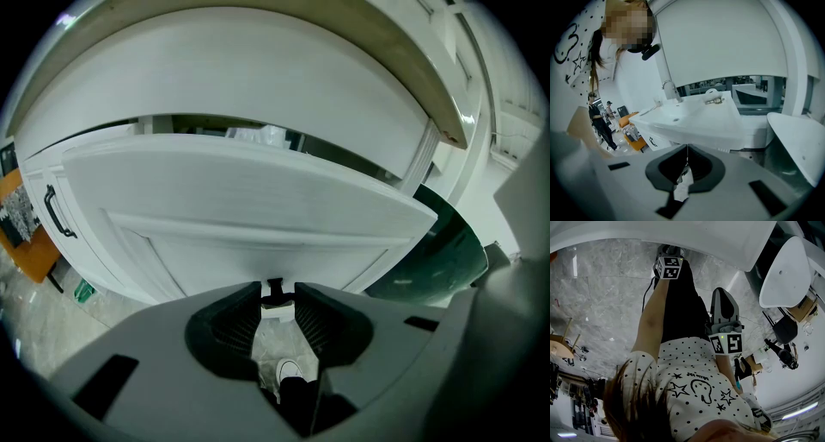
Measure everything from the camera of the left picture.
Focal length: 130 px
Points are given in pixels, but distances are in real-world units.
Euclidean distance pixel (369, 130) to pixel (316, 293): 14.0 cm
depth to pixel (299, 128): 8.6 cm
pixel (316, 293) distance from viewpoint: 7.4 cm
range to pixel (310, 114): 8.0 cm
